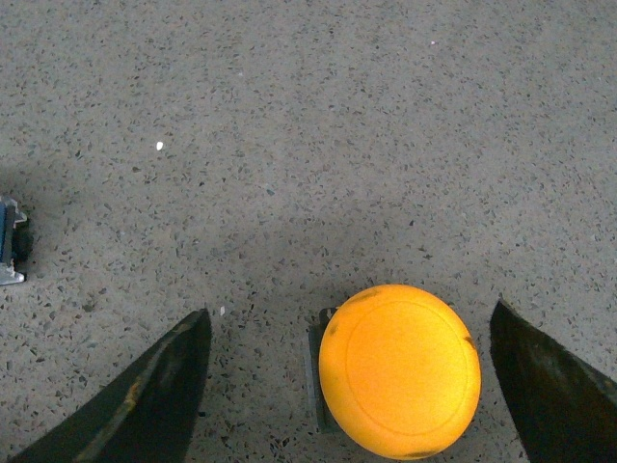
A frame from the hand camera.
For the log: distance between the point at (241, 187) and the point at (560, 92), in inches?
About 8.3 in, straight-line.
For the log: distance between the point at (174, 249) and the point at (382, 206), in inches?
About 3.9 in, straight-line.
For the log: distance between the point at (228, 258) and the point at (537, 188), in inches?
About 6.6 in, straight-line.
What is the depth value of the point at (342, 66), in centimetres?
22.5 cm from the camera.
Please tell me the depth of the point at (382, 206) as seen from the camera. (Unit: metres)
Close to 0.189 m.
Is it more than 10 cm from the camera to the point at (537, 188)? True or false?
true
